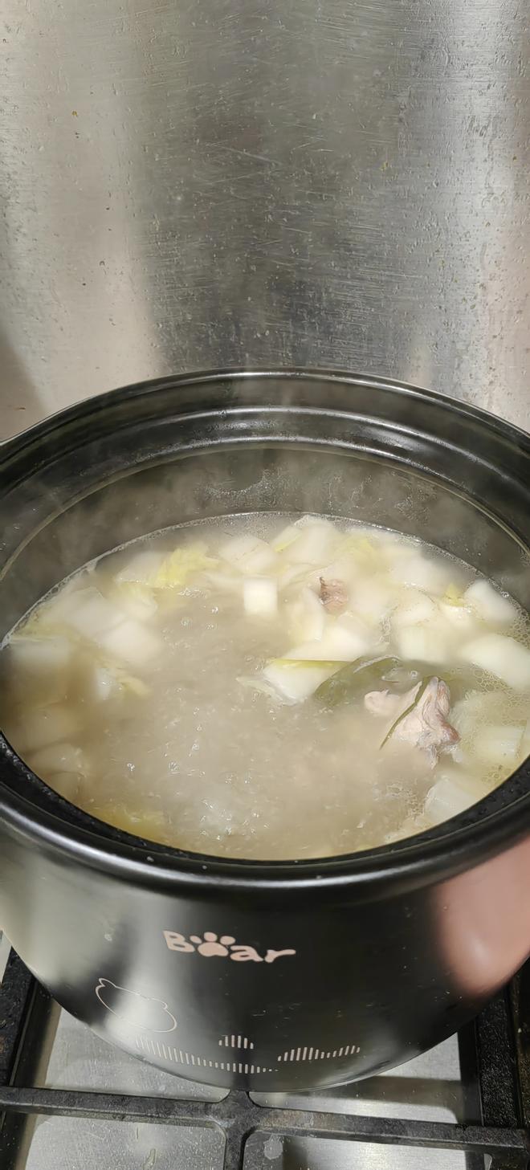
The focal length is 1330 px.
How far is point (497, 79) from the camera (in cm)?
71.9
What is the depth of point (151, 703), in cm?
69.3
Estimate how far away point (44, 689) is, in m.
0.695
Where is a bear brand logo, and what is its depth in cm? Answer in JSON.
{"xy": [220, 947], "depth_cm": 51.0}
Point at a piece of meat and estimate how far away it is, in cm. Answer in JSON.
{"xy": [417, 719], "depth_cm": 66.2}
